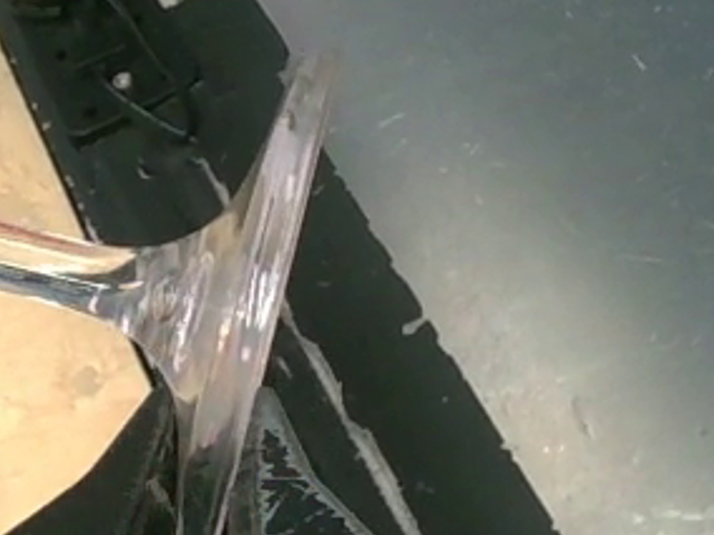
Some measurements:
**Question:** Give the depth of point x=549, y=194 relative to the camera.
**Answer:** about 46.9 cm

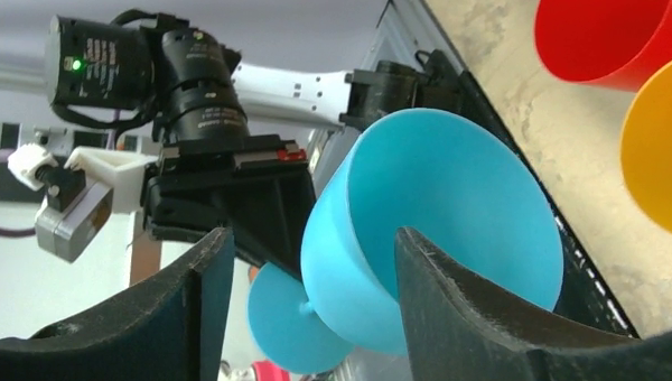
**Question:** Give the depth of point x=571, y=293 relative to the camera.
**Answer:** about 45.2 cm

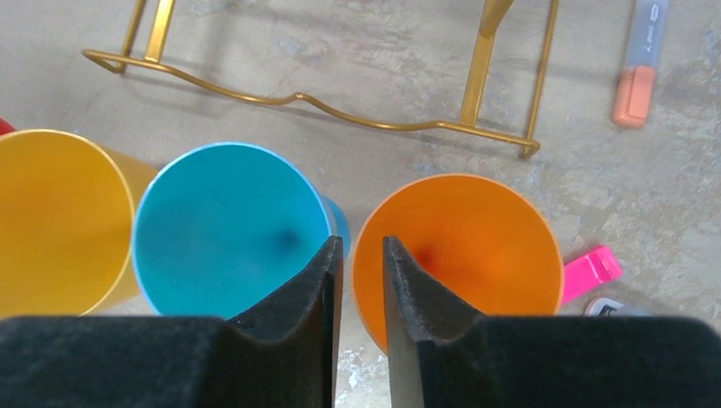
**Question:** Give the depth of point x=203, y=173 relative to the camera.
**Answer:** about 18.6 cm

